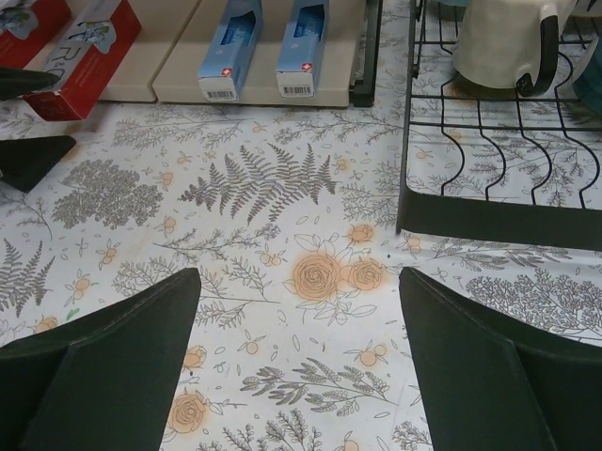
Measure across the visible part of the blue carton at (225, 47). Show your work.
Actual size ≈ 4.6 cm
Edge pixels: (211, 43), (252, 56)
Size in pixels = √((252 - 211)² + (56 - 43)²) = 43 px
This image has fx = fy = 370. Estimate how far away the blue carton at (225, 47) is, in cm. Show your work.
Depth = focal length · actual size / size in pixels = 370 · 4.6 / 43 = 39.6 cm
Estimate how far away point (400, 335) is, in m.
0.278
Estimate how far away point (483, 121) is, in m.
0.374
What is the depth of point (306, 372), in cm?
27.3
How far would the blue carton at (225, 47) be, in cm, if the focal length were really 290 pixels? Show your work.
Depth = focal length · actual size / size in pixels = 290 · 4.6 / 43 = 31.0 cm
